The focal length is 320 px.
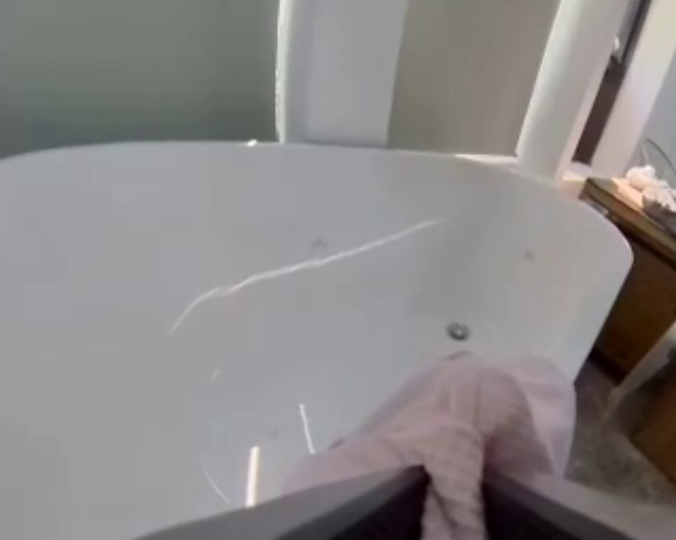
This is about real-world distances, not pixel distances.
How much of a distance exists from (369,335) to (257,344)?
0.27m

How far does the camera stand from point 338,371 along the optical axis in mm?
691

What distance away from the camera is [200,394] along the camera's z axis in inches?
23.54

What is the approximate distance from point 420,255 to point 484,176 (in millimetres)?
287

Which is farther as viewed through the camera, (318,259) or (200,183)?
(318,259)

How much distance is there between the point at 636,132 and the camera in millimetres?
1261

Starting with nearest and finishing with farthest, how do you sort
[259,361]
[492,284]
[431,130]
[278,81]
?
[259,361]
[278,81]
[492,284]
[431,130]

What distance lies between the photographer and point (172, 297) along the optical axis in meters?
0.64

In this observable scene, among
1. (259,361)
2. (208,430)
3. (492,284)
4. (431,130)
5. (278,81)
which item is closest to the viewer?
(208,430)

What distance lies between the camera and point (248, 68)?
28.43 inches

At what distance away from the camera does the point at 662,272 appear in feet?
1.85

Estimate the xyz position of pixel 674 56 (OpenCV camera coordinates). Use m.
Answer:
(1.678, -1.303, 0.966)

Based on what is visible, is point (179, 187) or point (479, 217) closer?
point (179, 187)

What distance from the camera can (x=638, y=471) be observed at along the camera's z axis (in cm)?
53.1

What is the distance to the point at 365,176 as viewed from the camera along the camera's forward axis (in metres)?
0.75

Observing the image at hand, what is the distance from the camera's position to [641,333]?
2.140 ft

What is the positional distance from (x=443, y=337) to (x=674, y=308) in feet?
2.21

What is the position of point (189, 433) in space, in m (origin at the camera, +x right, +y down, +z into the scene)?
(-0.285, 0.283, 0.546)

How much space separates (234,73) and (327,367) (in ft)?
2.29

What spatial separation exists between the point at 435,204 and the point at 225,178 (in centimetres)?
52.2

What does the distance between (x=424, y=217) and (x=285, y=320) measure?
45.3 centimetres

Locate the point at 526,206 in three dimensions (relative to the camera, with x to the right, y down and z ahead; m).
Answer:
(0.503, -0.191, 0.771)
